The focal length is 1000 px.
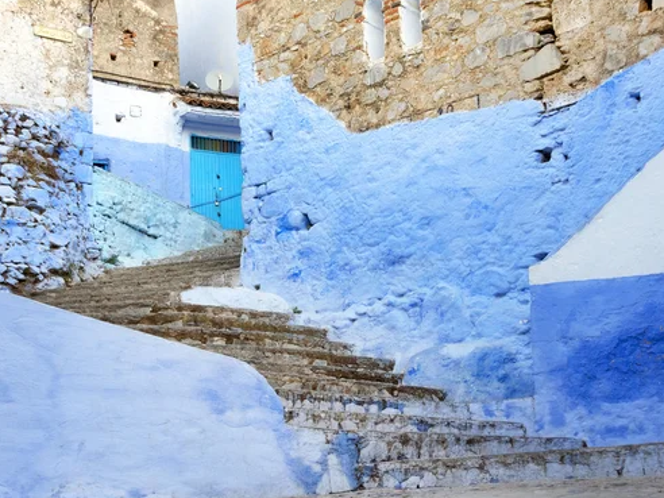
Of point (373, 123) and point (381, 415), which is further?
point (373, 123)

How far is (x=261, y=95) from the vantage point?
8.62m

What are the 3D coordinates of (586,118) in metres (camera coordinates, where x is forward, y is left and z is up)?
(6.31, -1.59, 0.82)

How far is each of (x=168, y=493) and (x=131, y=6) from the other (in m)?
15.3

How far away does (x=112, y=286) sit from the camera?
889cm

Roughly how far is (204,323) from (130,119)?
1032 cm

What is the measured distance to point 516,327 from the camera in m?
6.40

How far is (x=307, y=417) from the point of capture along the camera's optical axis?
474 centimetres

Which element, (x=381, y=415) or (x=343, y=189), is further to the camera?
(x=343, y=189)

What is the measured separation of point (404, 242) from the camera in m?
7.23

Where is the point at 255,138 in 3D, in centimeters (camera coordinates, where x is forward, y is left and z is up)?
(859, 65, 95)

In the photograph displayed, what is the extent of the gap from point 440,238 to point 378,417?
230 cm

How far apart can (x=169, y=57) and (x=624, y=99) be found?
42.8ft

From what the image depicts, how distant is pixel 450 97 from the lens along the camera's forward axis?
7112mm

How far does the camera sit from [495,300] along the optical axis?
21.5 ft

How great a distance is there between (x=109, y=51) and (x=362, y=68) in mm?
10576

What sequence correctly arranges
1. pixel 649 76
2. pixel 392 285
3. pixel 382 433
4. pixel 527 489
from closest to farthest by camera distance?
pixel 527 489 < pixel 382 433 < pixel 649 76 < pixel 392 285

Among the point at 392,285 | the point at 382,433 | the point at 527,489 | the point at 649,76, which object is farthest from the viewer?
the point at 392,285

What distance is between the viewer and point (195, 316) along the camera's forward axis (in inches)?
264

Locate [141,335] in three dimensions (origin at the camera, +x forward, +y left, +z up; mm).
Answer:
(4598, 878, -397)

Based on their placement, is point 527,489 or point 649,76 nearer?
point 527,489

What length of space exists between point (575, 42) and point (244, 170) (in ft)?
10.6

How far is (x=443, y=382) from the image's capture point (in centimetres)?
658
